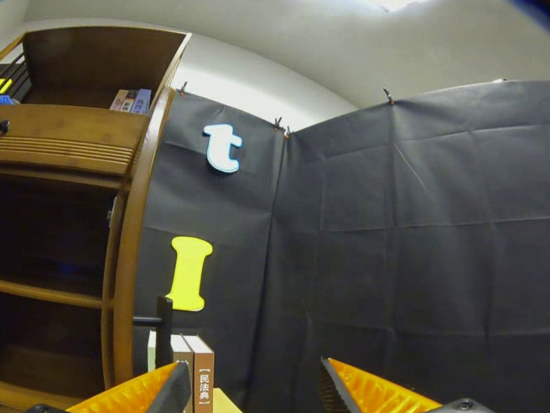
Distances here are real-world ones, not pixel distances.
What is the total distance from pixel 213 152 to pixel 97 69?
2.135 ft

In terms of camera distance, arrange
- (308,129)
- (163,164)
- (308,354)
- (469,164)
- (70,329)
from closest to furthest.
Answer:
1. (70,329)
2. (469,164)
3. (308,354)
4. (163,164)
5. (308,129)

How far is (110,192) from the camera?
16.64 inches

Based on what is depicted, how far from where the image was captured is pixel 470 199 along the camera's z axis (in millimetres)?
605

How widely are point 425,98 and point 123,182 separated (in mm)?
986

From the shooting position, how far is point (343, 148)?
1.038 meters

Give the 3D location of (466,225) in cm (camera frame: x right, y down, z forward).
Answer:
(52.2, 3.4, 59.5)

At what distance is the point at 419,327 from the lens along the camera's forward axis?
0.583 metres

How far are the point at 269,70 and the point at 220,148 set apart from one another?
128.2 cm

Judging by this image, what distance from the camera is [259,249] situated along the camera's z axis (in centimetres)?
114.8

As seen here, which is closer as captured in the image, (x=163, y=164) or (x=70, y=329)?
(x=70, y=329)

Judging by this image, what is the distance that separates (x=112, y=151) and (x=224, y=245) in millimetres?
751

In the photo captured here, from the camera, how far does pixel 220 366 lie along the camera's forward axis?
36.08 inches

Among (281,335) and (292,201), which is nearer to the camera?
(281,335)

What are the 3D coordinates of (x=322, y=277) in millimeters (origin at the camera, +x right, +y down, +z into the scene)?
(169, 275, 896)

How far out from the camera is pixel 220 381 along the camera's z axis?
2.926 ft

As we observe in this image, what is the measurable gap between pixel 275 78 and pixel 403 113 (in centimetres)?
142.9

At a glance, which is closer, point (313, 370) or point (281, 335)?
point (313, 370)

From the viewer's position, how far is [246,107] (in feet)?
4.551

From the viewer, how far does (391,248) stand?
0.747 metres

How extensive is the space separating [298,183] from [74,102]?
98.4 cm

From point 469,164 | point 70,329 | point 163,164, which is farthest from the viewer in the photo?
point 163,164

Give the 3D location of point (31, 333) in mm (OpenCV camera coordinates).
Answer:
(-679, 370, 429)
